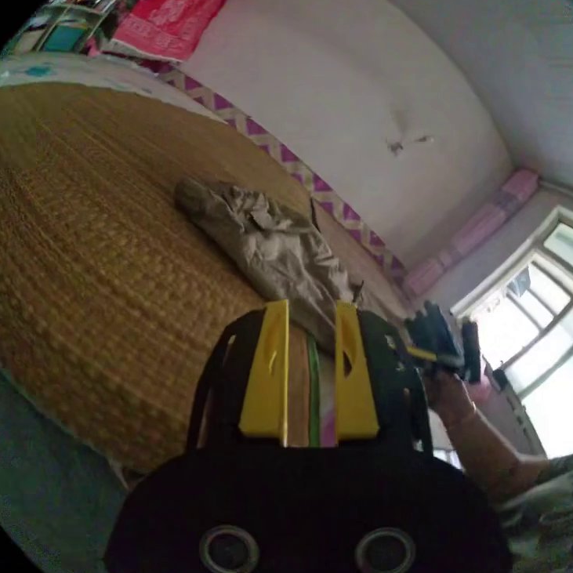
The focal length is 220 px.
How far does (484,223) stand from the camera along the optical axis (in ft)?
5.718

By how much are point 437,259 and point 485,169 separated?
1.293 meters

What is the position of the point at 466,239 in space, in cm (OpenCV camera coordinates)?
(194.5, -55.5, 187.3)

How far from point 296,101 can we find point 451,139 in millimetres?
1595

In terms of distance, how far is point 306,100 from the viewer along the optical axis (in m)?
1.544

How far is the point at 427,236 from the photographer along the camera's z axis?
2217 millimetres

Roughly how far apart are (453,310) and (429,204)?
3.885ft

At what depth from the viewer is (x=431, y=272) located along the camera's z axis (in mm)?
2120

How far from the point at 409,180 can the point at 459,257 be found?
103.2 cm

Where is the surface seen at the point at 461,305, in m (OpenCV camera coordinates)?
(1.790, 0.173, 1.813)

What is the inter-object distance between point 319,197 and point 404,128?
3.594 ft

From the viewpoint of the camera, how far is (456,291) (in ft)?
6.210

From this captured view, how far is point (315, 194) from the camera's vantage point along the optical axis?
2.010 meters

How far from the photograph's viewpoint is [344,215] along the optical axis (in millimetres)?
2134

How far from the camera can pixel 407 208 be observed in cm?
206.4

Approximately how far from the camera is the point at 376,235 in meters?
2.260

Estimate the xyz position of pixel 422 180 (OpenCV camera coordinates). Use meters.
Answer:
(1.378, -1.135, 1.873)

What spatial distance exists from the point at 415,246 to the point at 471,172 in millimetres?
1131
